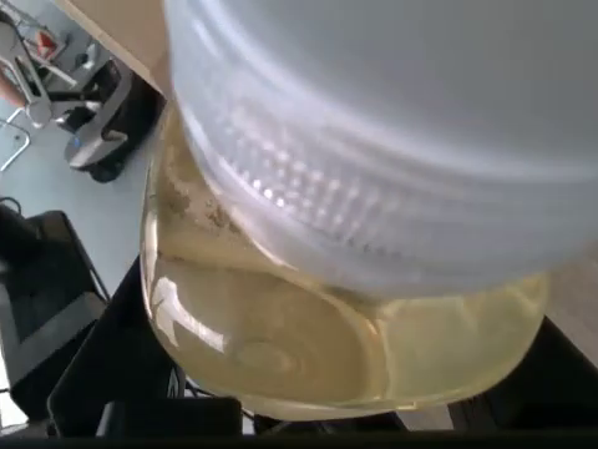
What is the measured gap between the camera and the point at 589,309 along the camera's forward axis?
1.080ft

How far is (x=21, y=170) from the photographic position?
244.8cm

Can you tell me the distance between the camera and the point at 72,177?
213.2 centimetres

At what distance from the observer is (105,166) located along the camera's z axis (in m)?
1.932

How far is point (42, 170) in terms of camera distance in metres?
2.320

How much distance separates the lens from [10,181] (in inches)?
96.86

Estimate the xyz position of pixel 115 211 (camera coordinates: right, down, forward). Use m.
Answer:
(-0.862, -0.062, 1.841)

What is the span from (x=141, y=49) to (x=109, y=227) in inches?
49.68

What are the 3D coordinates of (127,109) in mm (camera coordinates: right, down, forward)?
(-813, -549, 1865)

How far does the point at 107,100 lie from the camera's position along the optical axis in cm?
191.6

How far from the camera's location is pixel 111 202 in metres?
1.878

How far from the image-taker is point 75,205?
201.1cm

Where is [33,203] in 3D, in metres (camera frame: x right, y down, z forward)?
(-1.532, -0.119, 2.211)
